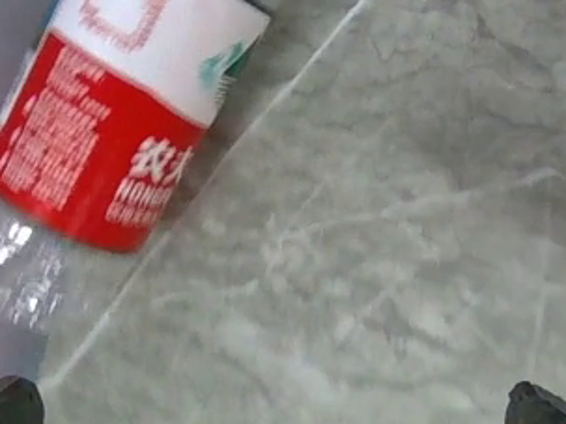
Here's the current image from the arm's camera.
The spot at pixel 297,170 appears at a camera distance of 279 millimetres.
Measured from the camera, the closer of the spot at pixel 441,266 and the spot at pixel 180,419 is the spot at pixel 441,266.
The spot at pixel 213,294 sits 292 millimetres from the camera.
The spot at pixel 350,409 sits 266 millimetres from the camera.
